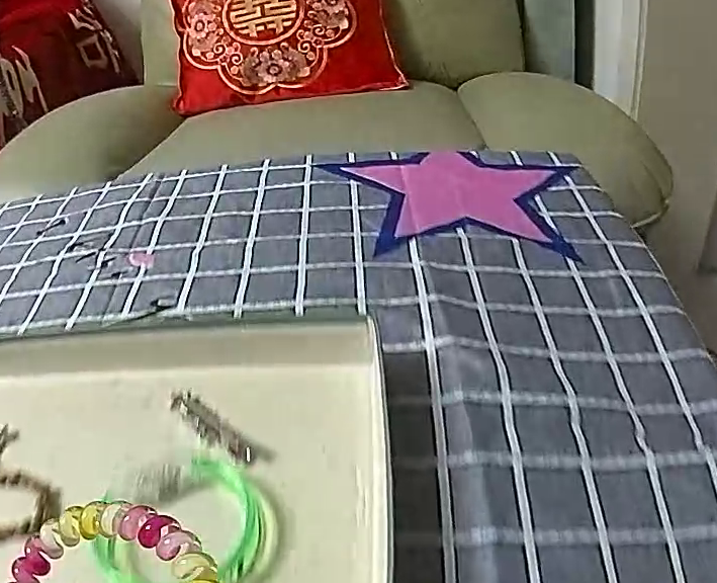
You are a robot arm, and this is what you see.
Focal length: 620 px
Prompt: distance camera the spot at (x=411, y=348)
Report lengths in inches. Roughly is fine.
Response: 14 in

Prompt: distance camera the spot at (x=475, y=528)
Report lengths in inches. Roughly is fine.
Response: 10 in

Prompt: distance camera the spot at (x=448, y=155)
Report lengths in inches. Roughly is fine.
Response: 23 in

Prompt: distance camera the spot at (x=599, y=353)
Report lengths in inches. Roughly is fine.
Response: 14 in

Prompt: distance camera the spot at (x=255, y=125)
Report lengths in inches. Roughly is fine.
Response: 38 in

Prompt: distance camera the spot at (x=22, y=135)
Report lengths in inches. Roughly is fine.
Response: 35 in

